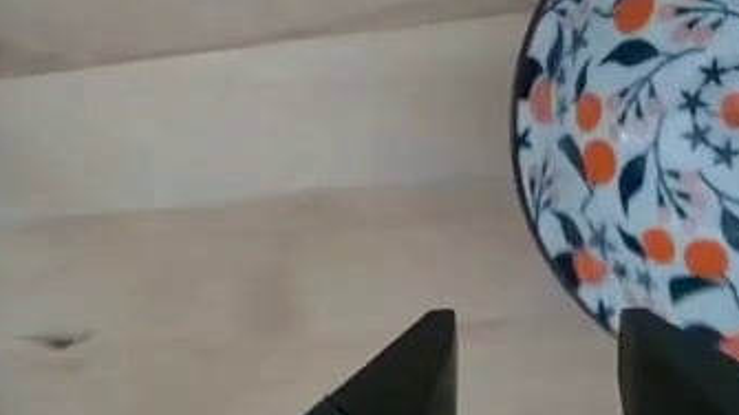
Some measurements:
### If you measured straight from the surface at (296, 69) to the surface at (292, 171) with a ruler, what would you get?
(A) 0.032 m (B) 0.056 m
A

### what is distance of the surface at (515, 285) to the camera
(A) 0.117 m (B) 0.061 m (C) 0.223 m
C

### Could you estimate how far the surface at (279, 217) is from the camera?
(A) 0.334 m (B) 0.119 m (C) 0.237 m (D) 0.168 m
C

